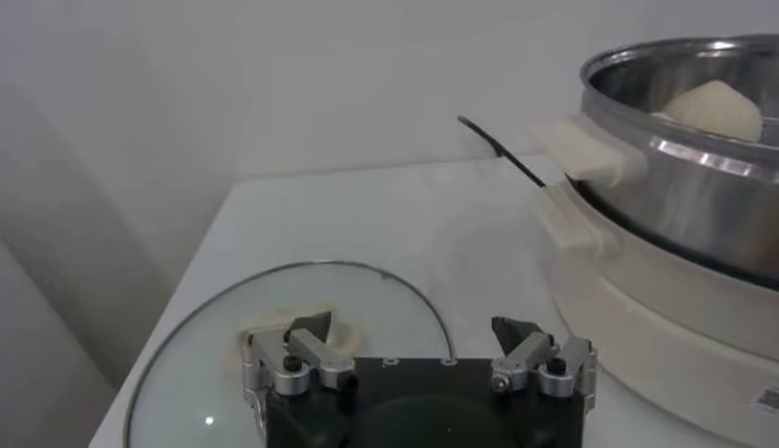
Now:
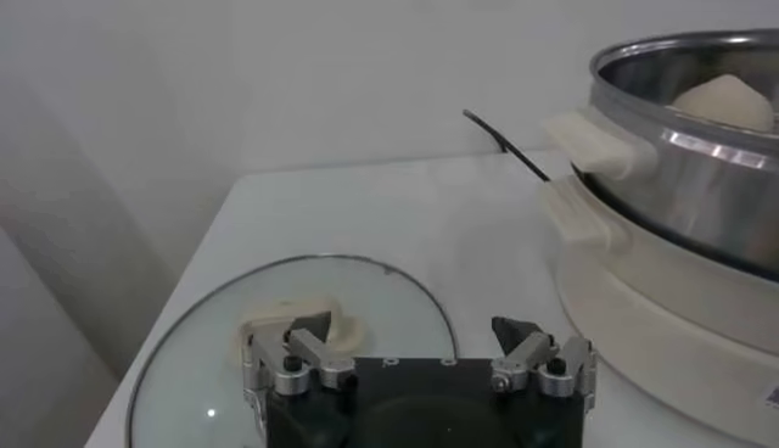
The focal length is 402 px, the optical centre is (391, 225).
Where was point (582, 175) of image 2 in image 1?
[574, 182]
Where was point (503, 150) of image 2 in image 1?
[498, 155]
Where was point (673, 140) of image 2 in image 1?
[662, 148]
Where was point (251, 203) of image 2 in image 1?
[248, 210]
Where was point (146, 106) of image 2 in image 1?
[143, 114]
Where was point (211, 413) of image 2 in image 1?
[209, 420]
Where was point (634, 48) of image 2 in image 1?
[624, 54]
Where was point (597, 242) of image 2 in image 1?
[590, 248]
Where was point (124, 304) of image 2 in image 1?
[121, 312]
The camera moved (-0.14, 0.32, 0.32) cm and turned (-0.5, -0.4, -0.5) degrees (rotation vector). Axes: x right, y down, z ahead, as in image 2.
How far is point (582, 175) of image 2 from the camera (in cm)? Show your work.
Same point in image 1: (574, 182)
Lens distortion: small
Without the rotation = (574, 182) rotated by (0.5, 0.4, 0.5) degrees = (578, 180)
Disparity in y = 180 - 175 = 5 px, too small to triangulate
Depth ~ 32.2 cm
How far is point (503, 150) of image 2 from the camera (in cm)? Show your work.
Same point in image 1: (498, 155)
Lens distortion: small
Without the rotation = (498, 155) rotated by (0.5, 0.4, 0.5) degrees = (502, 152)
Disparity in y = 152 - 150 = 2 px, too small to triangulate
Depth ~ 68.8 cm
